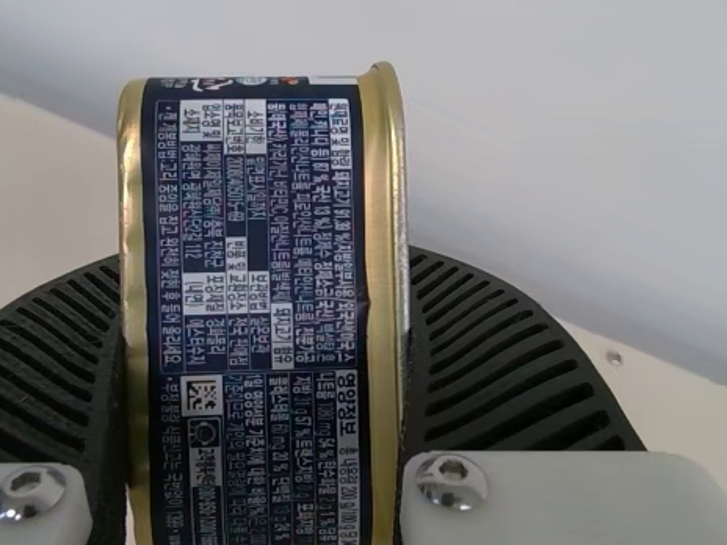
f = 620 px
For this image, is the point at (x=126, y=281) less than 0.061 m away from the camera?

nope

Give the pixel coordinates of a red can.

I can't tell, because I don't see any red can.

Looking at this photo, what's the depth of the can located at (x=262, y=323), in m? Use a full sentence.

The picture puts the can located at (x=262, y=323) at a depth of 0.092 m.

